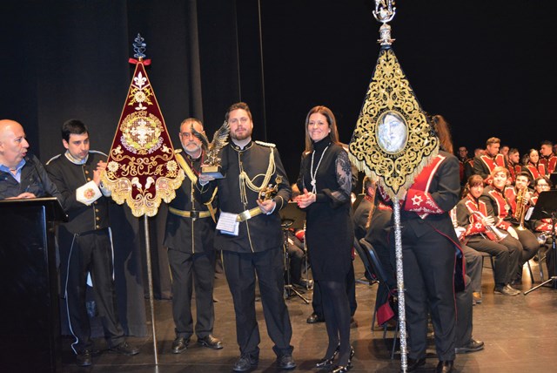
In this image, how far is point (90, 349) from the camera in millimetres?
5125

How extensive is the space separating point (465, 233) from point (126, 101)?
3.73 m

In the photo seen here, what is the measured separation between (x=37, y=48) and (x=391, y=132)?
3.35 metres

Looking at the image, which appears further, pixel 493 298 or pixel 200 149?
pixel 493 298

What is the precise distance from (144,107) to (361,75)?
1001 centimetres

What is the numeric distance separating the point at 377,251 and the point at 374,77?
202cm

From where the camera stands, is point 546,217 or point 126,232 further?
point 546,217

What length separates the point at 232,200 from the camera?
4.56 m

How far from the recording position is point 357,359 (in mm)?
4801

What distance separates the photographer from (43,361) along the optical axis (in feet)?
11.9

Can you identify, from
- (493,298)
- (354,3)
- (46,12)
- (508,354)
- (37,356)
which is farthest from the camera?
(354,3)

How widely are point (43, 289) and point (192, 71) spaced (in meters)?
4.34

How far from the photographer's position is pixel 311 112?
14.8 feet

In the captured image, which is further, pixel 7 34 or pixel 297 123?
pixel 297 123

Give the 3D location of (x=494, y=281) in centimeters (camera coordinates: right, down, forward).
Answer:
(235, 103, 715)

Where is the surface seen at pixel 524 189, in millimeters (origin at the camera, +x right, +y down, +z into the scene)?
(3076, 38, 8242)

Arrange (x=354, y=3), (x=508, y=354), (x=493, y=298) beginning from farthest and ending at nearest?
1. (x=354, y=3)
2. (x=493, y=298)
3. (x=508, y=354)

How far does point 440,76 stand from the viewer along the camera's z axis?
1477cm

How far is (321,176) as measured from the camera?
4.48m

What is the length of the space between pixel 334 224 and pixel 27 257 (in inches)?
76.1

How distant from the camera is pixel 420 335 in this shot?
435cm

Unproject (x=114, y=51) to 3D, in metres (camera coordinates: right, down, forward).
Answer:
(-1.43, -1.17, 5.75)

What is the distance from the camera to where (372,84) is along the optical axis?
12.6 feet
